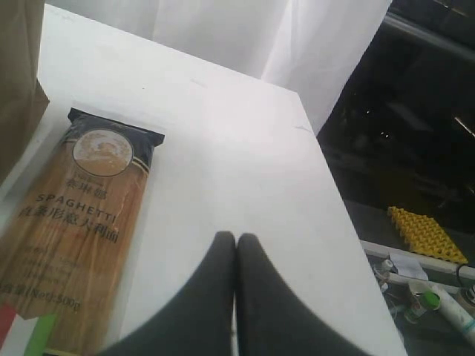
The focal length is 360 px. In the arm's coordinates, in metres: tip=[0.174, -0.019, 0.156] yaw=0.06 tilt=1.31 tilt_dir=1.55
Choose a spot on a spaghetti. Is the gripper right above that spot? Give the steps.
Spaghetti: pixel (82, 222)
Spot straight below the gripper: below the image
Gap right in the image ~ -0.076 m
Gap up in the image ~ 0.123 m
Image right, in the arm's axes = (cos(yaw), sin(yaw)) = (cos(0.06), sin(0.06)) = (0.998, 0.060)
Image up, in the arm's axes = (-sin(yaw), cos(yaw)) = (-0.060, 0.998)
Move = gap right * image right + gap up * image up = -0.076 * (0.998, 0.060) + 0.123 * (-0.060, 0.998) = (-0.083, 0.118) m
Target = tip + move = (0.174, -0.019) + (-0.083, 0.118) = (0.091, 0.099) m
Length of the move = sqrt((-0.083)**2 + 0.118**2) = 0.144 m
Lined up (within 0.02 m)? 0.144 >= 0.02, so no
